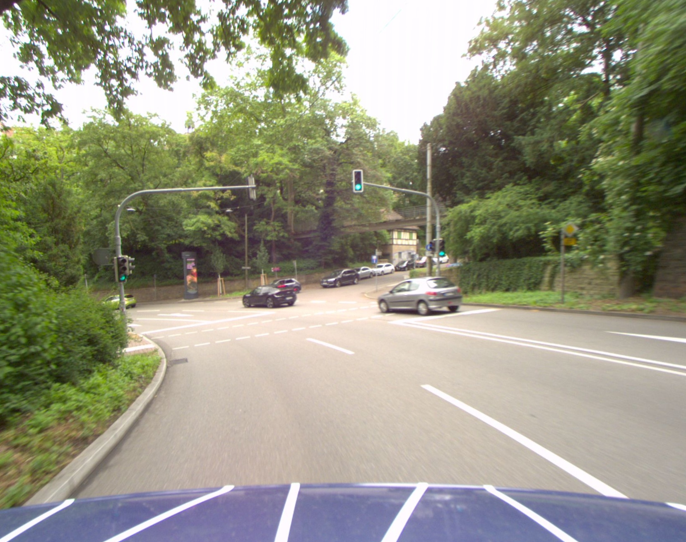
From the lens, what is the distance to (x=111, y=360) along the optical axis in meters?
6.73

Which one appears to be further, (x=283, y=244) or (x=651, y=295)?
(x=283, y=244)

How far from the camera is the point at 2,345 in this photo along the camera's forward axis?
12.3 ft

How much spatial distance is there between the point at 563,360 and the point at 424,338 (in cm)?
360

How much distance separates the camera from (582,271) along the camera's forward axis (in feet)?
50.2

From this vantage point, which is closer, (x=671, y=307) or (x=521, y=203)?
(x=671, y=307)

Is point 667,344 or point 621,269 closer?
point 667,344

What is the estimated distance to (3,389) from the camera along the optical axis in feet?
12.1

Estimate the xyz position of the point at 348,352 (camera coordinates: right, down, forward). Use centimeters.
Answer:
(5, 196, 901)

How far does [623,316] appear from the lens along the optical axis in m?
11.4

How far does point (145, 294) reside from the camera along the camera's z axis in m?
39.7

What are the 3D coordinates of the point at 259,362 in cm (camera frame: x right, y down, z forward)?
(-207, 221, 876)

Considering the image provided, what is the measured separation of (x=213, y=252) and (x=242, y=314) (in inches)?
862

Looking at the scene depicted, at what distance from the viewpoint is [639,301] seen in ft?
41.7

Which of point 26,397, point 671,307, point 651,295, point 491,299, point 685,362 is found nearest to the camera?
point 26,397

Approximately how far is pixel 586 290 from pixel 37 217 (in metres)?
21.5

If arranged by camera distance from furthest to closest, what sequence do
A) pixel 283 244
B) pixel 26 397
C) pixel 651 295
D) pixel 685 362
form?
pixel 283 244 > pixel 651 295 > pixel 685 362 > pixel 26 397

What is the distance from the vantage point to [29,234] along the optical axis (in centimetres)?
1141

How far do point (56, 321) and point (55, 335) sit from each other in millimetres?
282

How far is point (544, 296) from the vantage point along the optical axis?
15.6 meters

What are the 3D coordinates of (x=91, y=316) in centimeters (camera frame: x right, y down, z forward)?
(-507, 89, 690)

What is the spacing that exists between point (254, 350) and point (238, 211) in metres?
37.0

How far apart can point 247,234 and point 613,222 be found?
1346 inches
